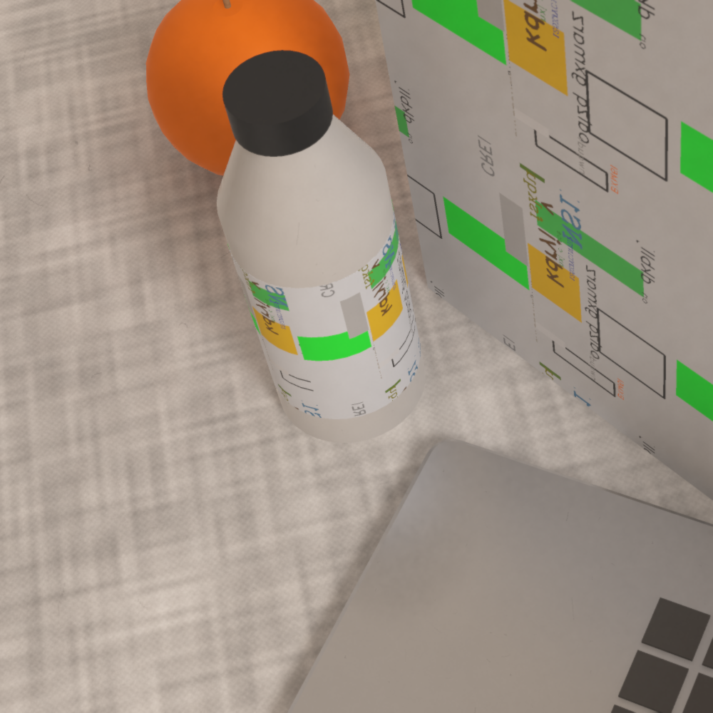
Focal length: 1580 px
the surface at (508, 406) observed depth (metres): 0.550
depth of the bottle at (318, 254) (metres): 0.470
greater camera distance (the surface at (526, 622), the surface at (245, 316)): surface at (245, 316)
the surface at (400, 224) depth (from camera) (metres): 0.607
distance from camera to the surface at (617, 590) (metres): 0.489
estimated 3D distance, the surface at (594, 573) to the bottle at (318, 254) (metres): 0.132
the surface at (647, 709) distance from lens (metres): 0.465
